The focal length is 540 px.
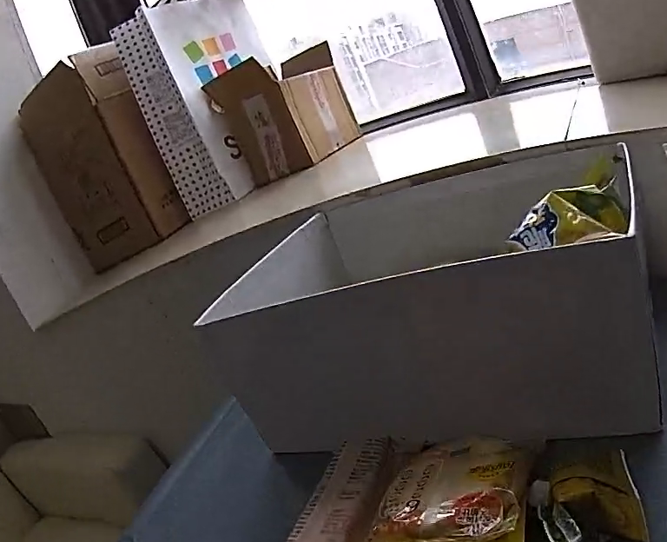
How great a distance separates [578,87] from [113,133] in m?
0.741

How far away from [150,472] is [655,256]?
2.790ft

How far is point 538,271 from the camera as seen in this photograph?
0.241 meters

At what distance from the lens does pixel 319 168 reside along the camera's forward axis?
0.813 metres

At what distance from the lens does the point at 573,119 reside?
481mm

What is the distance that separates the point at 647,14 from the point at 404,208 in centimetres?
48.8

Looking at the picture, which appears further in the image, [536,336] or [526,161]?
[526,161]

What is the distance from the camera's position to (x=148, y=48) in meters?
0.827

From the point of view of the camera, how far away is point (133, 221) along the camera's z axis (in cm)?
92.0

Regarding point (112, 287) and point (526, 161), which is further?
point (112, 287)

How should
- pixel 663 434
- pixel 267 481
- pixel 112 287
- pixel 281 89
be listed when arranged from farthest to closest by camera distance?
pixel 281 89 → pixel 112 287 → pixel 267 481 → pixel 663 434

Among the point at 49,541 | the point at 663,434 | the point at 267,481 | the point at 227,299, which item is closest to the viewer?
the point at 663,434

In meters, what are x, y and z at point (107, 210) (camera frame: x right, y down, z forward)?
(-0.419, -0.132, 0.932)

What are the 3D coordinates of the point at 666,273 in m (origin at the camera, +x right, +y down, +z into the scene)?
(0.278, -0.012, 0.394)

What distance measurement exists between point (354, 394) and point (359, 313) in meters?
0.063

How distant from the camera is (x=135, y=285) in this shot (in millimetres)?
698

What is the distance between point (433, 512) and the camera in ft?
0.741

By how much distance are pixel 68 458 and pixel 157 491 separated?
2.204ft

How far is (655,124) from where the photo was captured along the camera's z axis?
37.0 cm

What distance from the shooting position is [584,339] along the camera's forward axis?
0.245 m

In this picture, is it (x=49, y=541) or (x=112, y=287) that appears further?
(x=49, y=541)

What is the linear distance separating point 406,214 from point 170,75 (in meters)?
0.573

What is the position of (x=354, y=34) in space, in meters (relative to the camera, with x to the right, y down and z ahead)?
(0.021, -0.488, 1.020)
